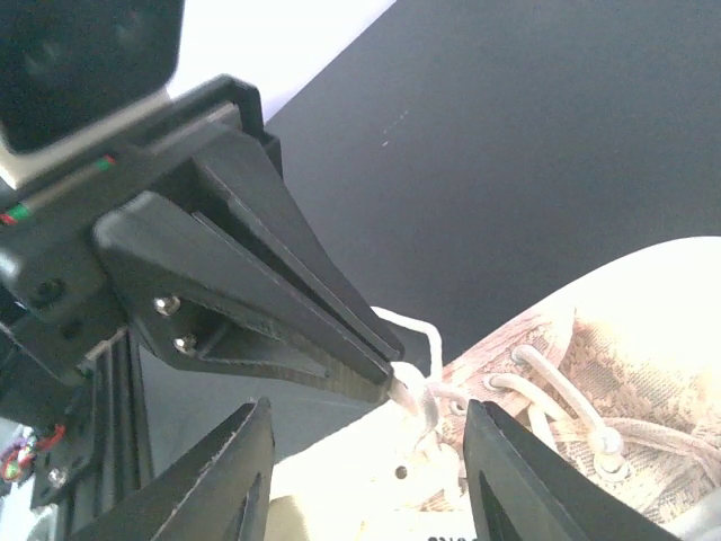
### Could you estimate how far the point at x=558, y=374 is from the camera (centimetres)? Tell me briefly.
The camera is separated from the point at x=558, y=374 by 14.9 cm.

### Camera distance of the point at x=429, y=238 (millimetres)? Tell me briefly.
The range from the camera to the point at x=429, y=238 is 302 mm.

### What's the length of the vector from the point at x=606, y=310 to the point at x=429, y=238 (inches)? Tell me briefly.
The distance from the point at x=606, y=310 to the point at x=429, y=238 is 5.9 in.

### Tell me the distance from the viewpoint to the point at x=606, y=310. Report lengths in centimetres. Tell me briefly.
Looking through the camera, the point at x=606, y=310 is about 16.2 cm away.

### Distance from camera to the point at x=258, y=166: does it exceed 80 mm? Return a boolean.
true

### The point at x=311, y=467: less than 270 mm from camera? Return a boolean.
true

